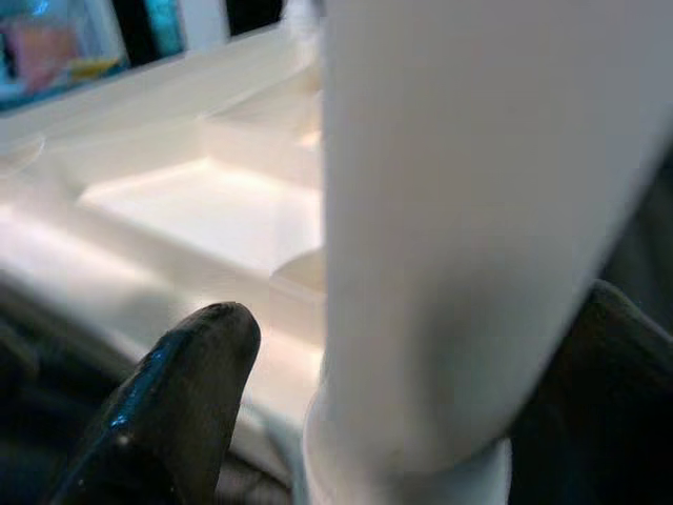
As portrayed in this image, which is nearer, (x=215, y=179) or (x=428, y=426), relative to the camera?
(x=428, y=426)

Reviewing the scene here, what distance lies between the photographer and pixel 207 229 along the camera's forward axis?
244mm

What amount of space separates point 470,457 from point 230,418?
4.2 centimetres

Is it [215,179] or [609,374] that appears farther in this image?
[215,179]

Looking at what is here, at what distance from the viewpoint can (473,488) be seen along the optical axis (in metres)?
0.073

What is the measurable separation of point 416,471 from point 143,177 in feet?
0.886

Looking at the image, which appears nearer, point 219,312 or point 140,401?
point 140,401

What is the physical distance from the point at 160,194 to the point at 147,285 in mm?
105

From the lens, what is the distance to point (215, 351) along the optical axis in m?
0.077

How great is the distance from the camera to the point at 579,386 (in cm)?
6.5

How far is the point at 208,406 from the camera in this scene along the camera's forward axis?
71mm

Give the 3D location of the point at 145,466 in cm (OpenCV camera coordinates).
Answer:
(-2.7, 3.0, 5.8)

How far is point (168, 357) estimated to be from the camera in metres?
0.068

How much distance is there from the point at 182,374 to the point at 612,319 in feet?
0.224

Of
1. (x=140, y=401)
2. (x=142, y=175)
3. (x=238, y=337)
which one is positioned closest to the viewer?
(x=140, y=401)

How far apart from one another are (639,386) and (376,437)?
39 mm

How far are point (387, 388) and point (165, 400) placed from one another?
1.31 inches

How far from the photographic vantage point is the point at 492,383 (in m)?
0.063

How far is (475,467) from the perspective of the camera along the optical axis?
7.3 centimetres

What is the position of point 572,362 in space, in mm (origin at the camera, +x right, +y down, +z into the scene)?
(37, 18, 67)

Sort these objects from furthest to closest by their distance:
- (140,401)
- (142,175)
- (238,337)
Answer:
1. (142,175)
2. (238,337)
3. (140,401)

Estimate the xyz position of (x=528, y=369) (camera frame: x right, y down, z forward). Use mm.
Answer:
(29, 19, 66)

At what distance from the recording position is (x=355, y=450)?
7.2 cm
